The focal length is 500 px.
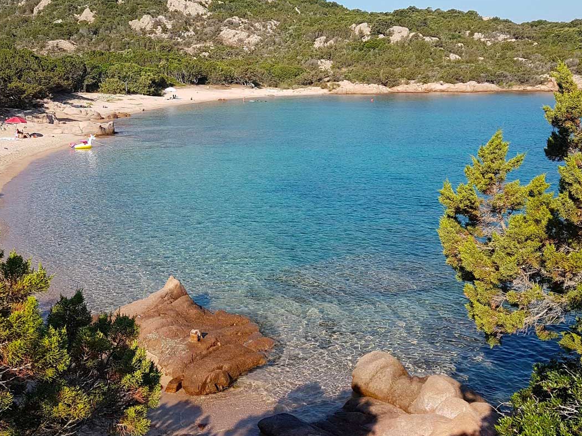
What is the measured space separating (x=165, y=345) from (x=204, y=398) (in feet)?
8.14

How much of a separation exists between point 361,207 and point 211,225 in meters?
10.9

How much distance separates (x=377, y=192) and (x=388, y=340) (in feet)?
71.2

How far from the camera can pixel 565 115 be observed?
13889 millimetres

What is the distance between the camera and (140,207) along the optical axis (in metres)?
34.7

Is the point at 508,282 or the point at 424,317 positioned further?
the point at 424,317

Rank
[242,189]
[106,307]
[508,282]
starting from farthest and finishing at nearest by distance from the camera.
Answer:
[242,189] > [106,307] > [508,282]

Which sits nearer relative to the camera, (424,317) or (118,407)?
(118,407)

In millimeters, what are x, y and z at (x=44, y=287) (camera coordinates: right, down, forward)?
(-3700, 1044, 7156)

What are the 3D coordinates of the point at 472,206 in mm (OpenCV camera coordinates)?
(5433, -362, 15455)

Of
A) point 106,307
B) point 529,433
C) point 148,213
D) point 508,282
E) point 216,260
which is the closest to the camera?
point 529,433

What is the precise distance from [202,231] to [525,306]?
20613 mm

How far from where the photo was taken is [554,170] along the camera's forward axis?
45.3m

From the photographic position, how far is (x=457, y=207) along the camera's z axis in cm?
1563

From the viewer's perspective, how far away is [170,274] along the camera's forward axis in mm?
23942

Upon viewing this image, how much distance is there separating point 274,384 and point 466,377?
6305mm

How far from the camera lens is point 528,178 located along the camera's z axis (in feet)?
132

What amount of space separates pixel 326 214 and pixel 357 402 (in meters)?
20.3

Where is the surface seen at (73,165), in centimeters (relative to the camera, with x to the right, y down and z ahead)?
(-2130, -515, 4671)

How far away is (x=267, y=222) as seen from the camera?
32432 millimetres

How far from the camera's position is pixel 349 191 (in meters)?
40.0

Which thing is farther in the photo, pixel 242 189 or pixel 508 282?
pixel 242 189

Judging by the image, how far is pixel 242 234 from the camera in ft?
97.9
